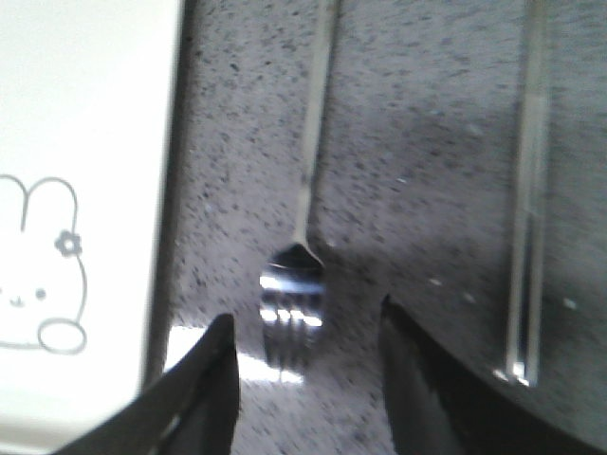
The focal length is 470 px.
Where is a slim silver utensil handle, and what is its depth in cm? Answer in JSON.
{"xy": [525, 280], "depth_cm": 19.0}
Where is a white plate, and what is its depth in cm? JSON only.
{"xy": [87, 65], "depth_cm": 20.7}
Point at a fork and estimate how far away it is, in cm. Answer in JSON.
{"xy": [291, 280], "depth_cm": 18.0}
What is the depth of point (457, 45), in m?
0.20
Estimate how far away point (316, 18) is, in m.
0.21
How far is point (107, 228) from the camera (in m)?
0.20
